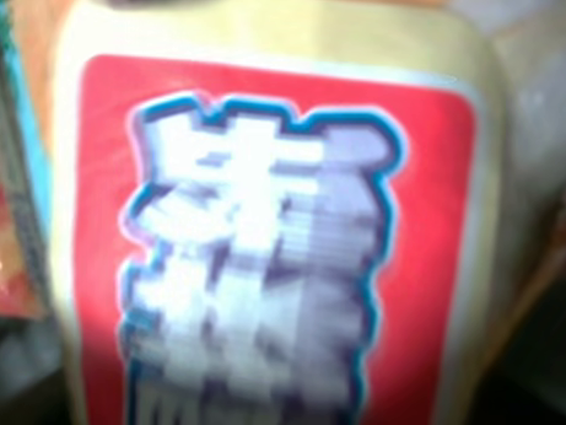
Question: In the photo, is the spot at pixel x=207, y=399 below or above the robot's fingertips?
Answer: The spot at pixel x=207, y=399 appears below the robot's fingertips in the photo.

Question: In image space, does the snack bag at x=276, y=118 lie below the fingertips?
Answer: No.

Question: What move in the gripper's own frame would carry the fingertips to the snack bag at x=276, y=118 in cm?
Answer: You'd move 0.1 cm right, 5.8 cm up and 1.3 cm back.

